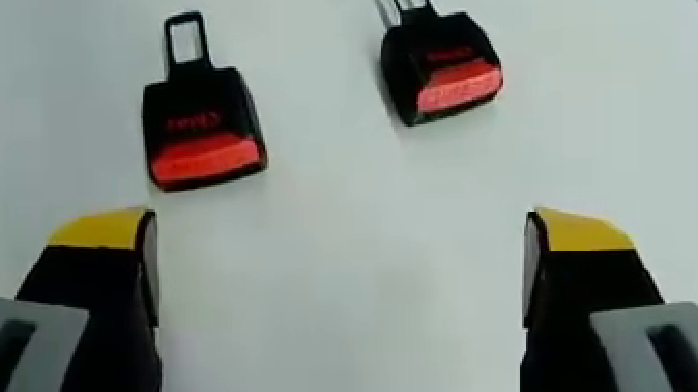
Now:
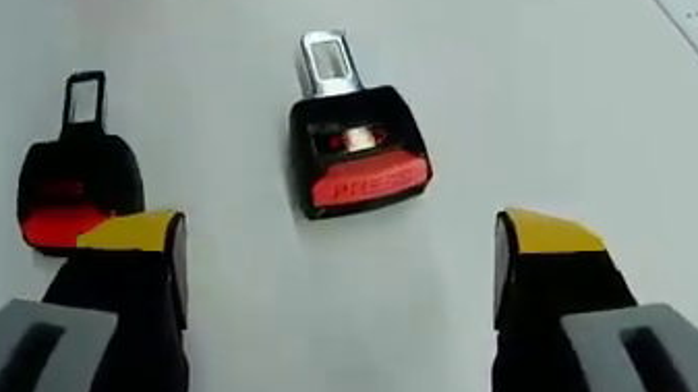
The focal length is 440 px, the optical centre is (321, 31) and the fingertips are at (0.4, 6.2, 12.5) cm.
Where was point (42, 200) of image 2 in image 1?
[171, 135]
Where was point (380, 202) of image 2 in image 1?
[467, 105]
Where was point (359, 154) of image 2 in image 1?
[452, 65]
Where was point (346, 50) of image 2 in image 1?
out of view
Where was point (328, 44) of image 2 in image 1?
out of view
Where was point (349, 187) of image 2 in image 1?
[445, 93]
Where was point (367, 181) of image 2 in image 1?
[459, 88]
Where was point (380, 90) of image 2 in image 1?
[455, 16]
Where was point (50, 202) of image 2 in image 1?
[180, 136]
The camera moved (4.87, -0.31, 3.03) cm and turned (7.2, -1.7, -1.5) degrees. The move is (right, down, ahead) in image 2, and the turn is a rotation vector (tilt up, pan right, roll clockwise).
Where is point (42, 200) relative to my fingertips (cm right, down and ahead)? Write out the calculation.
Match in image 1: (171, 135)
Lens distortion: too large to triangulate
Depth ≈ 13.4 cm
Right of the camera ≈ -10.6 cm
Down from the camera ≈ 6.4 cm
From the fingertips = (right, down, depth) − fingertips = (-10.6, 6.4, 13.4) − (0.4, 6.2, 12.5) = (-11.0, 0.2, 0.9) cm
Is that point where the fingertips would close? no
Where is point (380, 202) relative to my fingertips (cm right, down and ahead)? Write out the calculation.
Match in image 1: (467, 105)
Lens distortion: small
Without the rotation = (467, 105) rotated by (-7.2, 1.7, 1.5) degrees = (484, 169)
Parallax in x = 484 − 380 = 104 px
Pixels from centre = 484 − 321 = 163 px
Depth = (focal length × move right − pixels from centre × move ahead) ÷ parallax = (440 × 4.87 − 163 × 3.03) ÷ 104 = (2142.8 − 493.89) ÷ 104 = 1648.91 ÷ 104 = 15.9 cm
Right of the camera ≈ 2.2 cm
Down from the camera ≈ 6.5 cm
From the fingertips = (right, down, depth) − fingertips = (2.2, 6.5, 15.9) − (0.4, 6.2, 12.5) = (1.8, 0.3, 3.4) cm
Is that point where the fingertips would close? no
